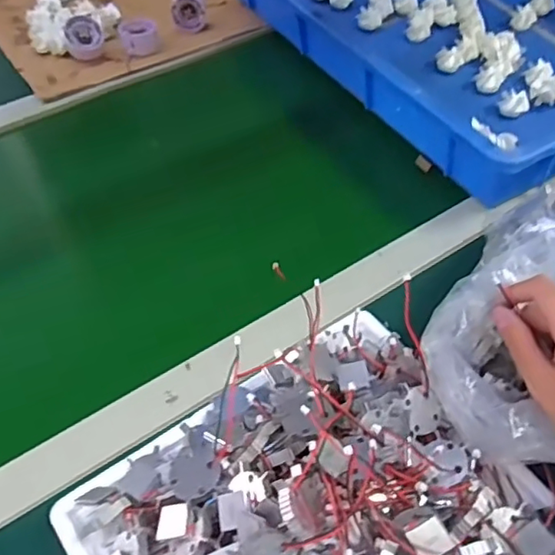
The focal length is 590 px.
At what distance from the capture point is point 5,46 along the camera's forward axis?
81.3cm

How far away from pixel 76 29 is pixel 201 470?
60.1 cm

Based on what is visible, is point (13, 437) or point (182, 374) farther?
point (13, 437)

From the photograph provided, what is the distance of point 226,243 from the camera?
695 millimetres

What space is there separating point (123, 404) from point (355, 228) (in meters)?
0.32

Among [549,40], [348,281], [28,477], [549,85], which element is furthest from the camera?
[549,40]

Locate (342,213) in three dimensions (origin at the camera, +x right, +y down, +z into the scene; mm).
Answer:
(75, -71, 662)

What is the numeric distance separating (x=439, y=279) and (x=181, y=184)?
33.2 centimetres

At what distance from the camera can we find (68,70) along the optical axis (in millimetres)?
750

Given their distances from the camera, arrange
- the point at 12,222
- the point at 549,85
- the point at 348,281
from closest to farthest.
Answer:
1. the point at 348,281
2. the point at 549,85
3. the point at 12,222

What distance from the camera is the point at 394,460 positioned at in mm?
340

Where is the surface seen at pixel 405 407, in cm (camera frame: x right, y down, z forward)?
(8.5, 8.6, 37.3)

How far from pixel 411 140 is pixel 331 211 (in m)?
0.12

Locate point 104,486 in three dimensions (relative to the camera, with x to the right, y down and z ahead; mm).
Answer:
(-114, 140, 396)

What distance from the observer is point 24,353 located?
1.57 m

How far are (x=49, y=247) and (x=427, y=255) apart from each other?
1.27 metres

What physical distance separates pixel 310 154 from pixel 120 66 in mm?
253

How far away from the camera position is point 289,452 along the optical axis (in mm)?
352

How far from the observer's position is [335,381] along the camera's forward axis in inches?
15.89

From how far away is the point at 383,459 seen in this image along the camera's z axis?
33.9 cm

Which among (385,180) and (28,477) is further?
(385,180)

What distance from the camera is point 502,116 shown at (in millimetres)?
656

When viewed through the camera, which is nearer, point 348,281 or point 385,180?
point 348,281
